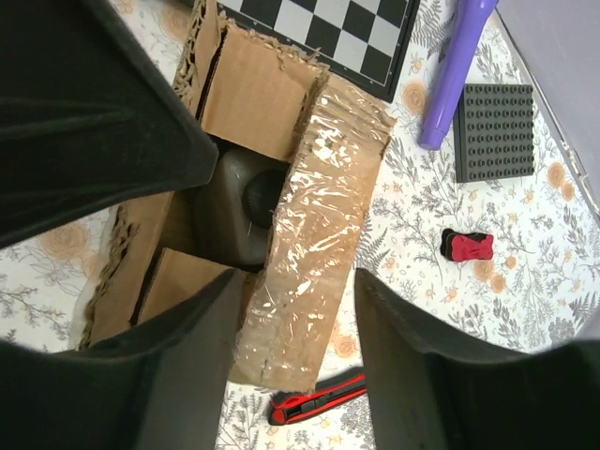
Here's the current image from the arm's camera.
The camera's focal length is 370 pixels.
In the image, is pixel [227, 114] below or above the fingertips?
above
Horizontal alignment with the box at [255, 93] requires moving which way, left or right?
left
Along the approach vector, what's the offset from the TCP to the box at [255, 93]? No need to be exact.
approximately 9cm
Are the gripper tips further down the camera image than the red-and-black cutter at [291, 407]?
no
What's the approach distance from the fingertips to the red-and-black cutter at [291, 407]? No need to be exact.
approximately 3cm
